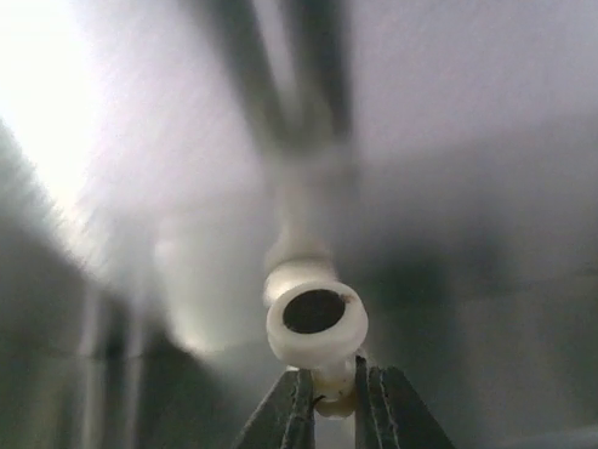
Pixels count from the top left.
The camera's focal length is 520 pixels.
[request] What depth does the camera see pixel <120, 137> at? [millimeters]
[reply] Somewhere near 79mm.
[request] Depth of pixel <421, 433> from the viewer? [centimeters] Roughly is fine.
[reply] 7cm.
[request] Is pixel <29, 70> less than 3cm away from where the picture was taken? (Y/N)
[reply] N
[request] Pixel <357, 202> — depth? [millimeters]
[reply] It's about 101mm away.
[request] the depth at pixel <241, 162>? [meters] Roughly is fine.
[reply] Its depth is about 0.09m.
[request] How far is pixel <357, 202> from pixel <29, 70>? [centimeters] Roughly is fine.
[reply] About 6cm, straight-line.
